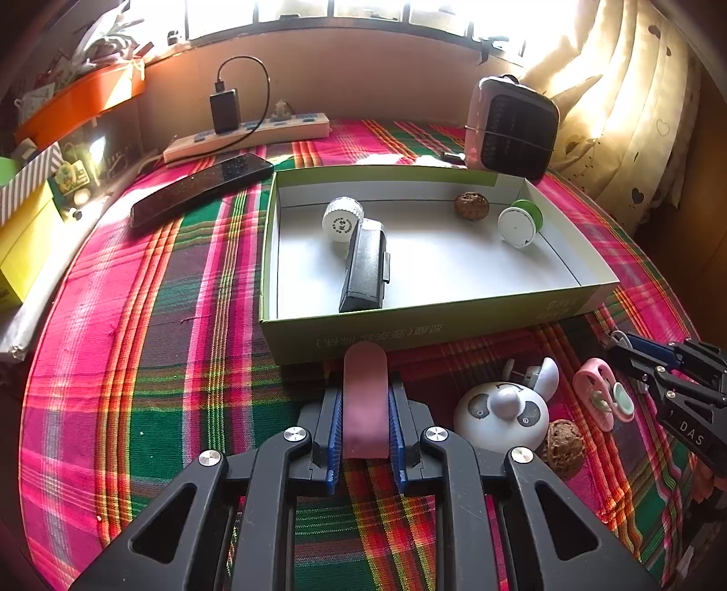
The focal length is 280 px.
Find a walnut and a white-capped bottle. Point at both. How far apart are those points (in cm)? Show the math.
Walnut: at (471, 206), depth ≈ 20.8 cm
White-capped bottle: at (343, 221), depth ≈ 17.6 cm
Difference in the image plane ≈ 10.6 cm
Depth difference = 20.8 - 17.6 = 3.2 cm
Distance = √(difference in the image plane² + depth difference²) = √(10.6² + 3.2²) = 11.1 cm
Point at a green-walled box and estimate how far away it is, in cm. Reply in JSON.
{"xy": [409, 337], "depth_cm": 13.1}
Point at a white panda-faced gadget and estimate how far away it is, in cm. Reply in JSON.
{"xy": [500, 416], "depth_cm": 10.0}
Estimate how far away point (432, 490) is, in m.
0.066
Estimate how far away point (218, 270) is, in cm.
17.3
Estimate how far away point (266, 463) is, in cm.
6.4
